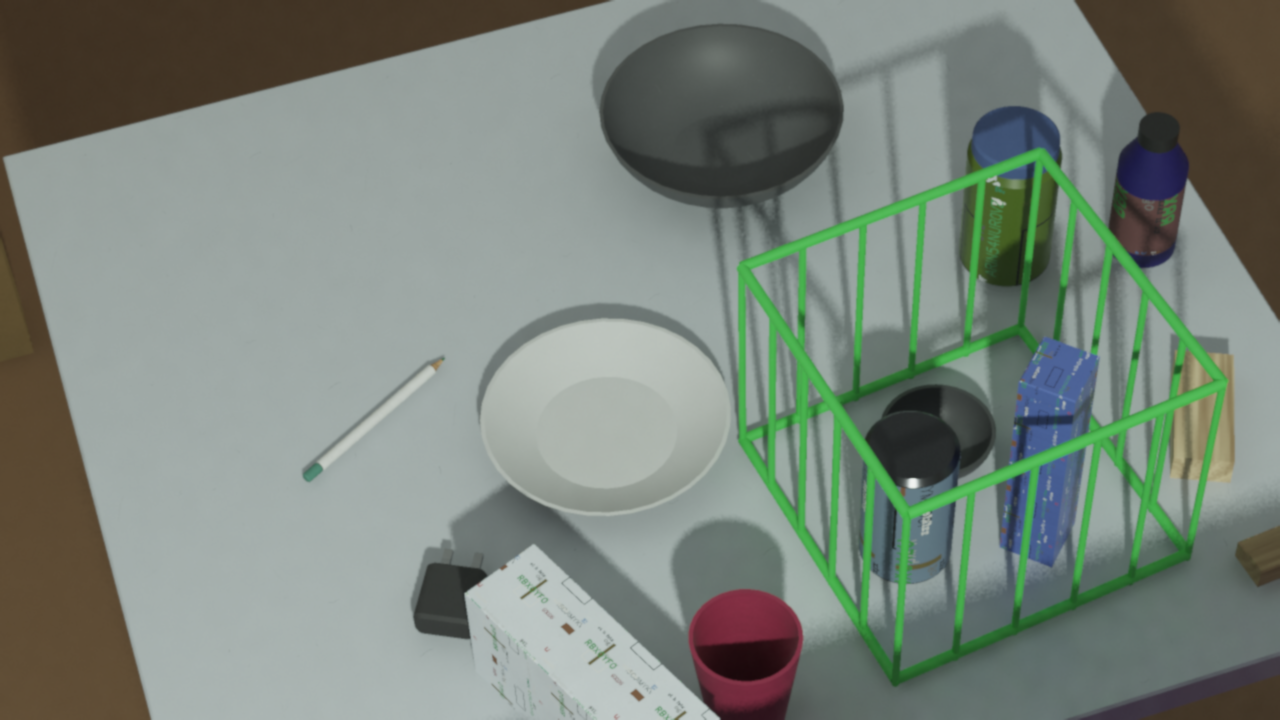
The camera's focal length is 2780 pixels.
What's the straight distance from the bottle at pixel column 1150, row 191 over to the plug at pixel column 447, row 597?
~0.61 meters
What's the straight distance from the pen at pixel column 371, row 421 over to the can at pixel column 919, row 477?
~0.43 meters
What's the straight distance from the surface at column 121, row 336 over to the surface at column 94, row 360?
~0.03 meters
What's the straight distance from the surface at column 106, row 588 over to the surface at column 546, row 449?
~1.10 meters
